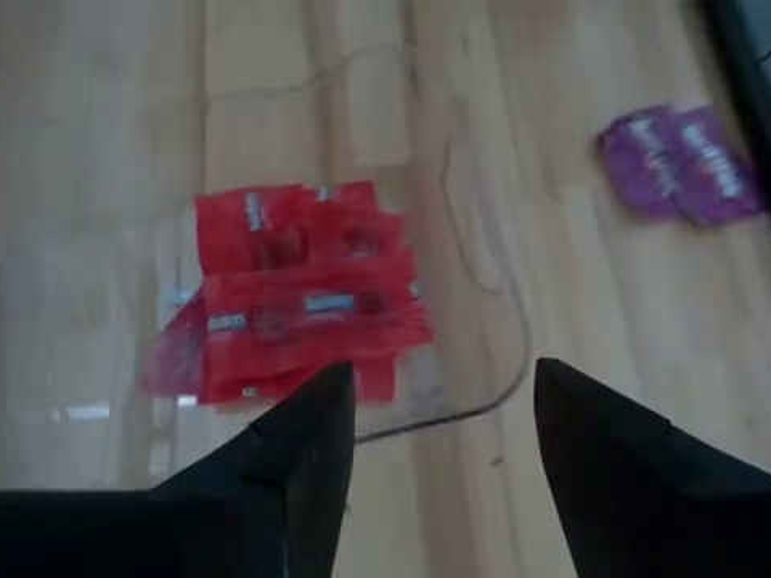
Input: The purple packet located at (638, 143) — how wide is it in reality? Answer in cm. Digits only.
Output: 5.2
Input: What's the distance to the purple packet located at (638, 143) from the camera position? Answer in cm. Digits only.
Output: 36.2
